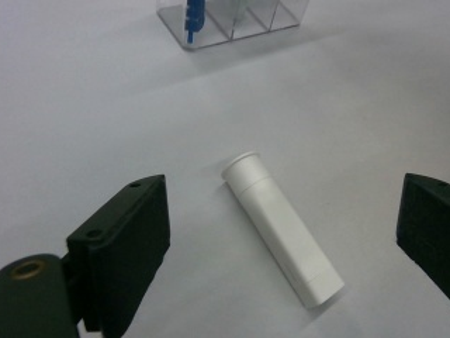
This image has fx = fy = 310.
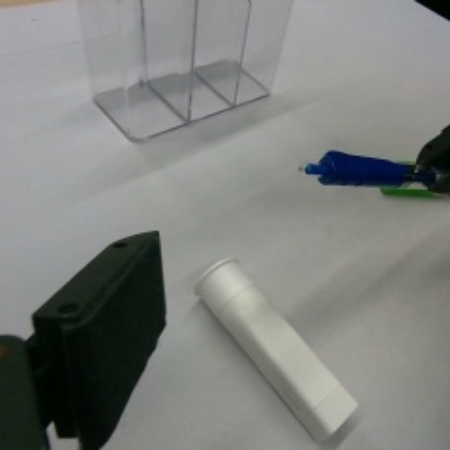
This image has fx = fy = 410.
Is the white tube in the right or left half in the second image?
right
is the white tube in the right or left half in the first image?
right
